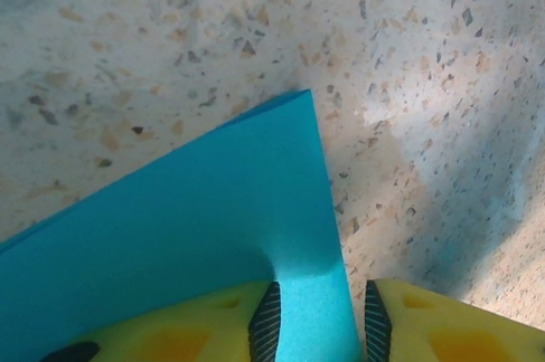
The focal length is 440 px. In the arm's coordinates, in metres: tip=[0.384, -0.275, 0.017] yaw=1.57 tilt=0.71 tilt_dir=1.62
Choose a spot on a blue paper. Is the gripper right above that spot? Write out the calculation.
Blue paper: pixel (232, 210)
Spot straight below the gripper: (306, 286)
Gap right in the picture ≈ -0.016 m
Gap up in the picture ≈ 0.027 m
Picture right, in the arm's axes = (cos(yaw), sin(yaw)) = (cos(1.57), sin(1.57)) = (0.001, 1.000)
Picture up, in the arm's axes = (-sin(yaw), cos(yaw)) = (-1.000, 0.001)
Move = gap right × picture right + gap up × picture up = -0.016 × (0.001, 1.000) + 0.027 × (-1.000, 0.001) = (-0.027, -0.016) m
New position = tip + move = (0.384, -0.275) + (-0.027, -0.016) = (0.357, -0.291) m
Distance to move = √((-0.027)² + (-0.016)²) = 0.031 m
Lined up (within 0.02 m)? 0.031 ≥ 0.02, so no
